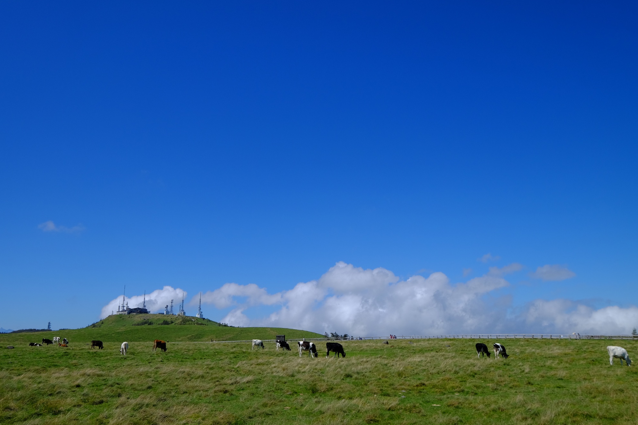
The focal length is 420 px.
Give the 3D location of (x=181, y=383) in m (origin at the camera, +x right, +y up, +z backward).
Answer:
(-7.48, -9.38, -22.88)

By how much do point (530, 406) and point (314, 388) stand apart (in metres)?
10.0

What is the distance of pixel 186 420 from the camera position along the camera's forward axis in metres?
15.3

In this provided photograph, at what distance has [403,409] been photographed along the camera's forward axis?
17559mm

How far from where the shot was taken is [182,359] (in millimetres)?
37378

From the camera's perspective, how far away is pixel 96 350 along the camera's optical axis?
146 ft

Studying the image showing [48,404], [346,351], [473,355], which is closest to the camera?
[48,404]

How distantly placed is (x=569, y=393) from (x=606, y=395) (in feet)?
4.94

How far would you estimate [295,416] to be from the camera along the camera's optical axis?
16.6 meters

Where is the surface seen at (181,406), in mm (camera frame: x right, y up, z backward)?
(-5624, -7971, -17104)

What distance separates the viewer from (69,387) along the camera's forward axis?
67.7 ft

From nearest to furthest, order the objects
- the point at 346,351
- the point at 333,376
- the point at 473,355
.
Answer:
the point at 333,376 < the point at 473,355 < the point at 346,351

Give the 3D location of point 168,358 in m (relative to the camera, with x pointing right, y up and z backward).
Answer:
(-13.36, -13.04, -37.21)

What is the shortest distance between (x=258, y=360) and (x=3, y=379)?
62.4ft

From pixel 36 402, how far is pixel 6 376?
840 centimetres

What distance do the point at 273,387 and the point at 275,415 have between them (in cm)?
557

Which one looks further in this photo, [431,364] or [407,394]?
[431,364]

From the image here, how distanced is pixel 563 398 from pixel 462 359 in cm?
1639

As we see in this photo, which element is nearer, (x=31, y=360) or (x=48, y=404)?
(x=48, y=404)

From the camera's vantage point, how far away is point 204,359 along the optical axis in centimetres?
3708

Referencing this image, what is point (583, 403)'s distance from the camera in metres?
18.1

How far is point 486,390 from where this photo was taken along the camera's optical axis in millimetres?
21824

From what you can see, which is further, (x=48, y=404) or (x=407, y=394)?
(x=407, y=394)
